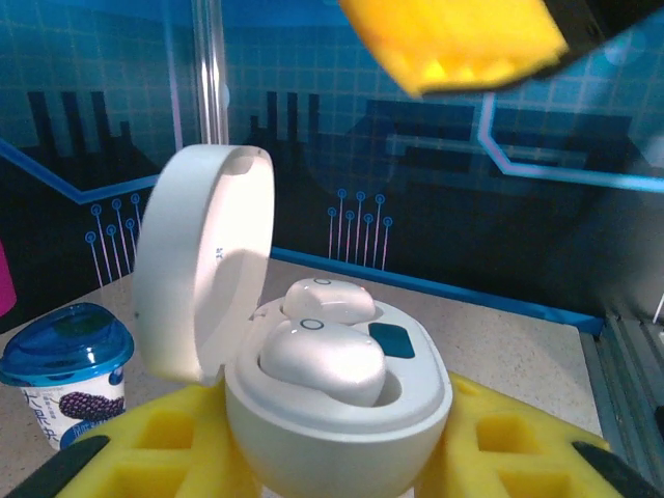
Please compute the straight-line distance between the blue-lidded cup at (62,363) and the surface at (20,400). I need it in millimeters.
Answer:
About 155 mm
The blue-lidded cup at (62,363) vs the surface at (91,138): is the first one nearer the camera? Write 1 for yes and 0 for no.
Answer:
1
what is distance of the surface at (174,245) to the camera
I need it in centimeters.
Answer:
About 5.0 cm
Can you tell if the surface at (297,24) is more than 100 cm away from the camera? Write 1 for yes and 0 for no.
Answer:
0
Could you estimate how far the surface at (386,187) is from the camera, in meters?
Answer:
About 0.708 m
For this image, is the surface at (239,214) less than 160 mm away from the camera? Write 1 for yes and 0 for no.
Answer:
1
